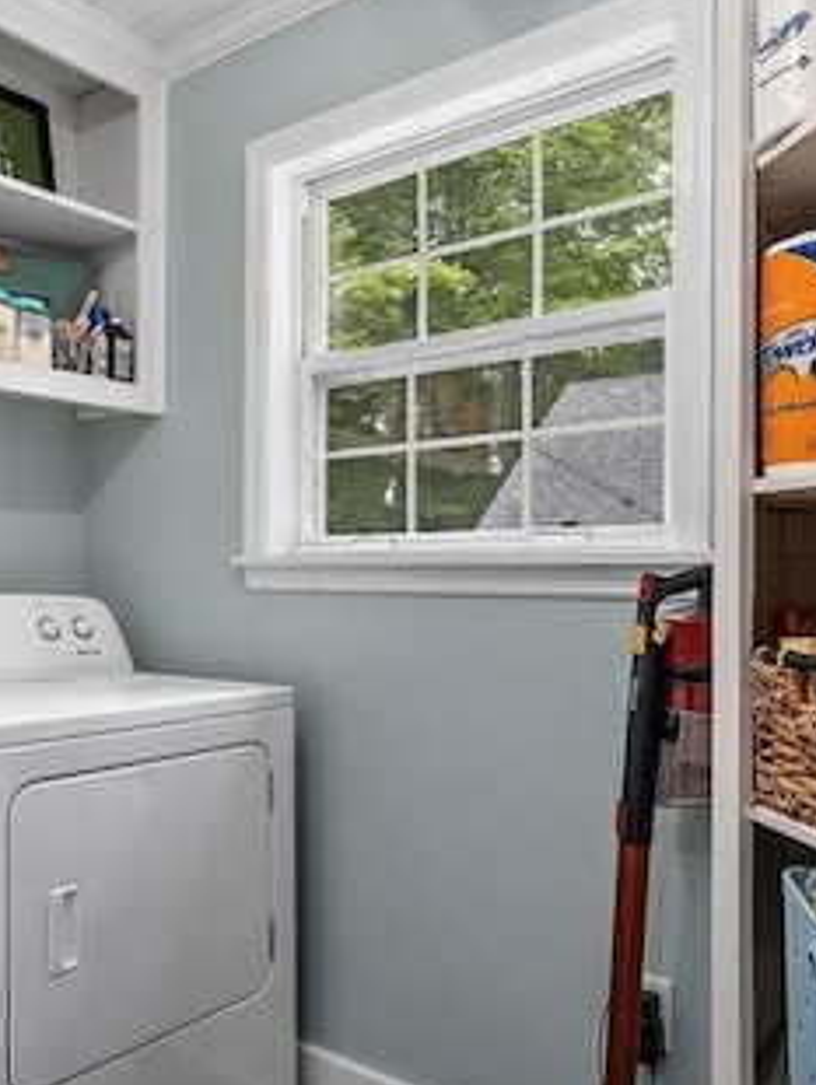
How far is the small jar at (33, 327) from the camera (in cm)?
227.7
